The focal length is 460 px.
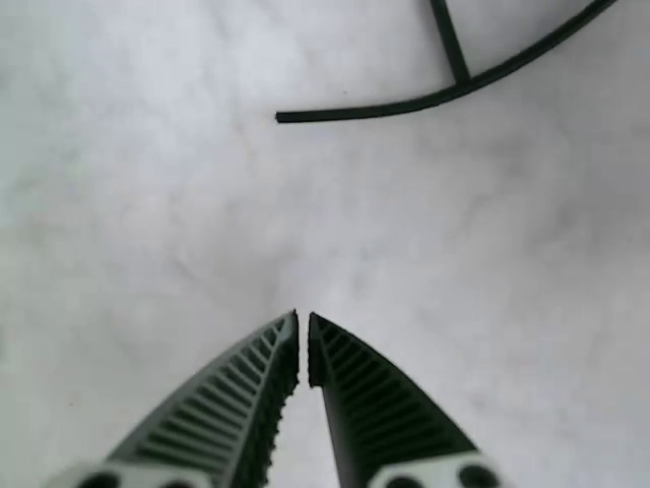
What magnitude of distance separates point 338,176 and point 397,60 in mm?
29

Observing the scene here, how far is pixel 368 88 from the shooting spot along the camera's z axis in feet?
0.35

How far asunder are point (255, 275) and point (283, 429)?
0.150ft

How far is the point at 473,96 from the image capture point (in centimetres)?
10.5

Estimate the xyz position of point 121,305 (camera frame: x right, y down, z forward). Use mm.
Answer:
(-52, 18, 124)

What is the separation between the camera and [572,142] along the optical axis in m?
0.11

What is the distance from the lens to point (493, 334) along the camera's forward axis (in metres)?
0.12

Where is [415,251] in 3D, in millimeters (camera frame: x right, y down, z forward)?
(25, 3, 116)

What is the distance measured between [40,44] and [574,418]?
16.5cm

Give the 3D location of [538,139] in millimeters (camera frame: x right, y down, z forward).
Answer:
(51, -23, 106)

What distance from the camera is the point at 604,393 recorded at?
125mm

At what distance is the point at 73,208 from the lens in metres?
0.12

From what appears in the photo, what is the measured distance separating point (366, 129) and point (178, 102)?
0.146 ft

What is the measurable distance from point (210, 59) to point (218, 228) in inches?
1.56

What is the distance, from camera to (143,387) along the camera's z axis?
130mm

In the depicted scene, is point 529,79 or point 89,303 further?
point 89,303

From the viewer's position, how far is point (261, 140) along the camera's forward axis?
0.11 meters

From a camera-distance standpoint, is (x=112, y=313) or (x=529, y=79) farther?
(x=112, y=313)

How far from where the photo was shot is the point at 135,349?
12.7 centimetres

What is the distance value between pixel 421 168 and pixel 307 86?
33 mm
